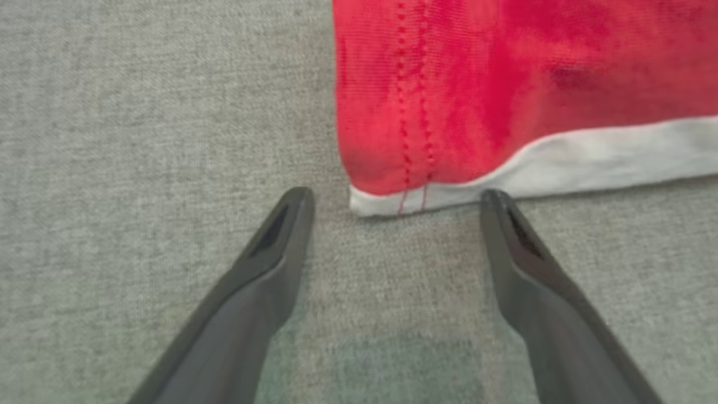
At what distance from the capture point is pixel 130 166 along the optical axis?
0.106 metres

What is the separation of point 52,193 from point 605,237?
0.136m

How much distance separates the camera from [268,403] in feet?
0.301

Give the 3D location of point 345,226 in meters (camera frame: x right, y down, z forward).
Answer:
(-0.003, 0.006, 0.103)

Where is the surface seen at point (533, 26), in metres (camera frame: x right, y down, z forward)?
(0.032, -0.032, 0.074)

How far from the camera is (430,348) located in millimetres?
96

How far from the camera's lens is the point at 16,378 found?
92mm

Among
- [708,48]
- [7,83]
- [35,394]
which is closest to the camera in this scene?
[708,48]

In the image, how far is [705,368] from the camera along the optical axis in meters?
0.096

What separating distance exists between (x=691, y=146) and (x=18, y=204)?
0.154 m

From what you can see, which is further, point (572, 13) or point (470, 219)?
point (470, 219)

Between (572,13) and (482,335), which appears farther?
(482,335)

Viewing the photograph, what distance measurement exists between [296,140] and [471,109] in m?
0.047

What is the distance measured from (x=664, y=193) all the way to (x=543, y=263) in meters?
0.056

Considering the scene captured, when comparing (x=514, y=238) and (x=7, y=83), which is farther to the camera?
(x=7, y=83)

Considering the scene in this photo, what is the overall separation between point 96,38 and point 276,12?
5.0cm

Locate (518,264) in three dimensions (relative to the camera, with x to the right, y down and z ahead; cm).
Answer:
(3.1, 1.2, 8.0)

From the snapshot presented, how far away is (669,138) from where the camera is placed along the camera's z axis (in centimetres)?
8.5

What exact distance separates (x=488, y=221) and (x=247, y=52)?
0.079 meters

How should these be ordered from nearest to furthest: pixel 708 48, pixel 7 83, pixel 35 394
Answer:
1. pixel 708 48
2. pixel 35 394
3. pixel 7 83

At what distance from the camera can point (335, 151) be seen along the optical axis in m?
0.108

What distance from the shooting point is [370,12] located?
7.7cm

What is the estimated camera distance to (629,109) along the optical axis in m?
0.081
